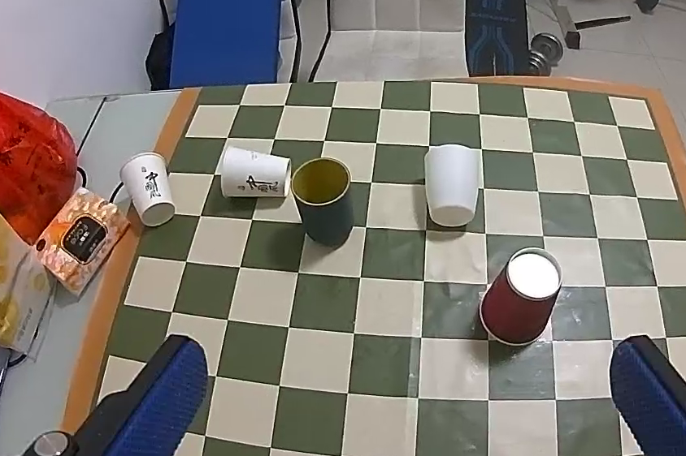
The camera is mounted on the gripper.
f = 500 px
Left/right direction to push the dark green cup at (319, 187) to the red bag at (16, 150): left.
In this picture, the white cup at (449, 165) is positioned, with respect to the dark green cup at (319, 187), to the right.
